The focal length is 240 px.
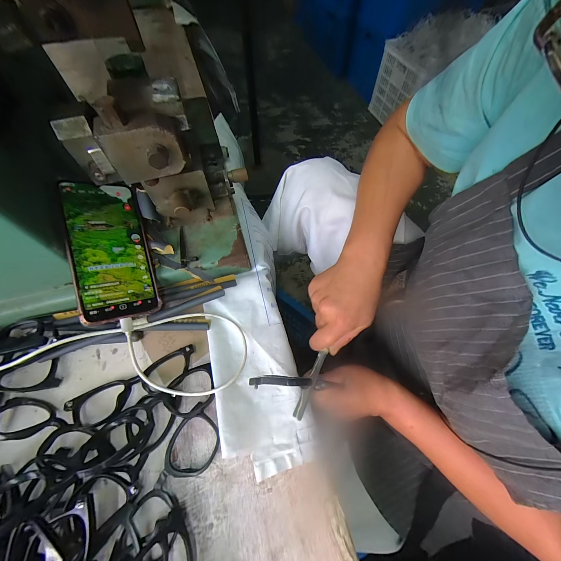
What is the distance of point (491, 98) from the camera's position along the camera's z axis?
18.7 centimetres

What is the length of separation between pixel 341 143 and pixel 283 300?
4.989ft

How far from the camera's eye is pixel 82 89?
2.294 feet

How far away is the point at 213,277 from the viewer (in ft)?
1.10

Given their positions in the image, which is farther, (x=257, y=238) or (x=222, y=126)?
(x=222, y=126)

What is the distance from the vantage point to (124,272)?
0.924 ft

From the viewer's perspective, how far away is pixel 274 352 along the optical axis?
11.65 inches

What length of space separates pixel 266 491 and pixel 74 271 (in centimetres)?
29.9

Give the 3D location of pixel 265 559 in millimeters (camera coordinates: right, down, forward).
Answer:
(-13, 251, 215)

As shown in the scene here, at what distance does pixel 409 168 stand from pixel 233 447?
1.177 ft

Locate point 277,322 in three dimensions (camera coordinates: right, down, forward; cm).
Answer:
(-0.3, 5.6, 31.7)

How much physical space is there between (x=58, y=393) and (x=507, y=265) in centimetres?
45.2

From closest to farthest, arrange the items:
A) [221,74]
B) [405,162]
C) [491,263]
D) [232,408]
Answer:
[491,263]
[232,408]
[405,162]
[221,74]

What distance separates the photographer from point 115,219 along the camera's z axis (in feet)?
0.94

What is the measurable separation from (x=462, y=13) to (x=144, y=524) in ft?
7.79

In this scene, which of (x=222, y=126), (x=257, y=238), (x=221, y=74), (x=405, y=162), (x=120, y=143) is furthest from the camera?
(x=221, y=74)

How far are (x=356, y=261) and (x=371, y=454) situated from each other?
33.1 cm

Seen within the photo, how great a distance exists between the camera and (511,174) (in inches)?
6.66

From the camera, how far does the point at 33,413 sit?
0.27 metres

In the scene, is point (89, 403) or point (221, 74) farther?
point (221, 74)

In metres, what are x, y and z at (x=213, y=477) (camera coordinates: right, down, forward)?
(-0.068, 0.200, 0.243)

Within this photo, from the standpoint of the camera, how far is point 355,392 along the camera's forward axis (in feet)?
0.90

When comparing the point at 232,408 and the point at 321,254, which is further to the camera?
the point at 321,254
